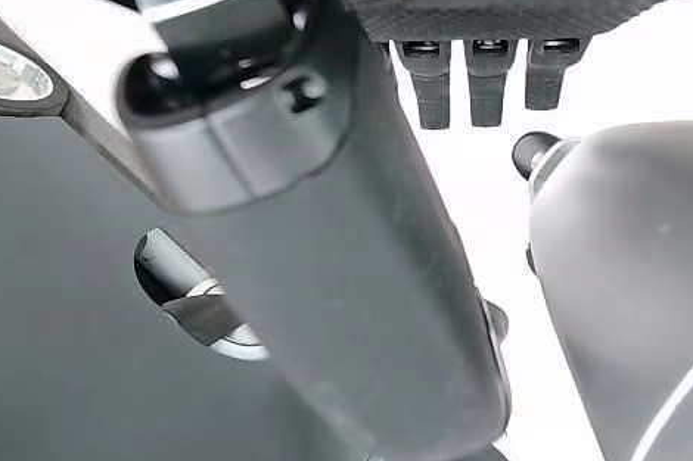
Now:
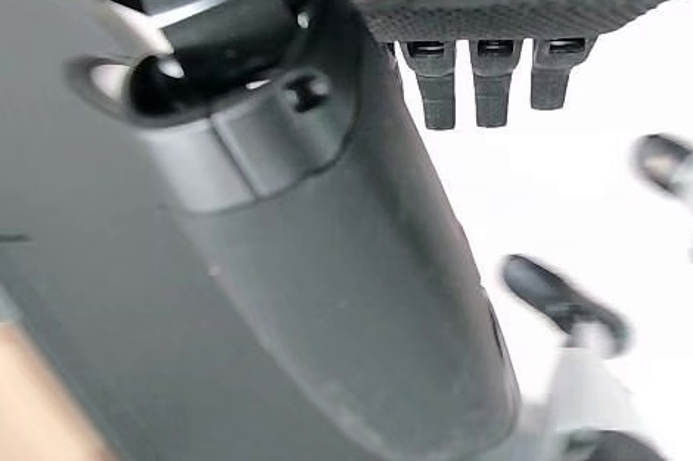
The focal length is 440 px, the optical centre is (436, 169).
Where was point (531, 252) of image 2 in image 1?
hidden
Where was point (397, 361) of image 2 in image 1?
moved
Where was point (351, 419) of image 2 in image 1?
on the gripper
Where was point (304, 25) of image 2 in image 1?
on the gripper
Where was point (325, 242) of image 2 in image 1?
moved
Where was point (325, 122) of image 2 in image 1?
moved
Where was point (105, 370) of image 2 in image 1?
out of view
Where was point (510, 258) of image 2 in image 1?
hidden
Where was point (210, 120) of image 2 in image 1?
on the gripper
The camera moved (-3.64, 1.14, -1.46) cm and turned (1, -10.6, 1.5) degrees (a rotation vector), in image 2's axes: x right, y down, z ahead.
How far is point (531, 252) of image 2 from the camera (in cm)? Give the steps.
In image 1: hidden, so can't triangulate
Depth ≈ 63.1 cm
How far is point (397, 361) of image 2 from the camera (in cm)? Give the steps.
In image 1: it moved, so can't triangulate
Depth ≈ 7.1 cm
